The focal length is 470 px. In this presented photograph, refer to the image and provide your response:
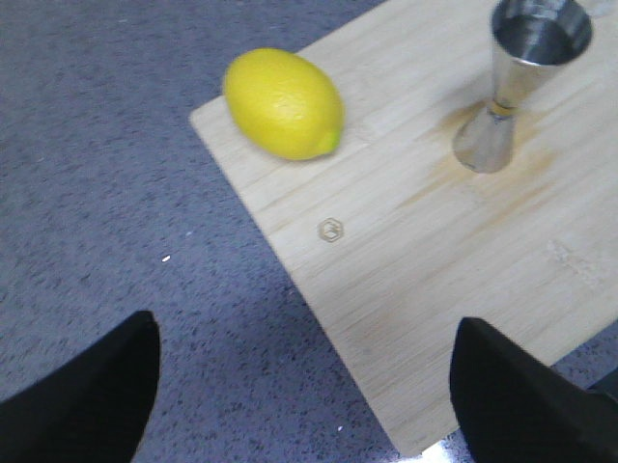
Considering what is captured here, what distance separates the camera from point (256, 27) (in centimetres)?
41.1

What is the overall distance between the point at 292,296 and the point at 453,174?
0.456 ft

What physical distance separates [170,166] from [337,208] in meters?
0.137

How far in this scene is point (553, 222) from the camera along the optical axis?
311mm

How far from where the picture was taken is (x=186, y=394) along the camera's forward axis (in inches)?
11.98

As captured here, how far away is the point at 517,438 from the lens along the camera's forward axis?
8.5 cm

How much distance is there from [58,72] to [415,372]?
1.213 ft

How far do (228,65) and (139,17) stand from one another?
0.322ft

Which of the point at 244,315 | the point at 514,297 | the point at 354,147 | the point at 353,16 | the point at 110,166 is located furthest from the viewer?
the point at 353,16

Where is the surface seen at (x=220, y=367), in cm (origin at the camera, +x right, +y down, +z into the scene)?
(-5.7, 10.1, 30.8)

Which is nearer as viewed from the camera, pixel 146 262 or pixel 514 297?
pixel 514 297

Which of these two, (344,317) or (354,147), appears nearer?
(344,317)

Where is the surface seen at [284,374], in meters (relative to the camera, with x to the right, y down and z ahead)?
(-0.016, 0.103, 0.304)

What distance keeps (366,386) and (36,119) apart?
1.085 ft

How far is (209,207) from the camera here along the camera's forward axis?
1.149 feet

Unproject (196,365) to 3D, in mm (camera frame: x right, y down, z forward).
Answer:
(-73, 99, 310)

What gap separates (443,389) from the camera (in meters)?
0.279

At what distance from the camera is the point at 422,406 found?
10.91 inches

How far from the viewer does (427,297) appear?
0.978 ft

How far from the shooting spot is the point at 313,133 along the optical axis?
0.295m

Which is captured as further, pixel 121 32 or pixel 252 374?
pixel 121 32

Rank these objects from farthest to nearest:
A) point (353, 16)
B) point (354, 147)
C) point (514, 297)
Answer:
point (353, 16) → point (354, 147) → point (514, 297)

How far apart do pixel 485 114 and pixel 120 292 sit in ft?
0.887
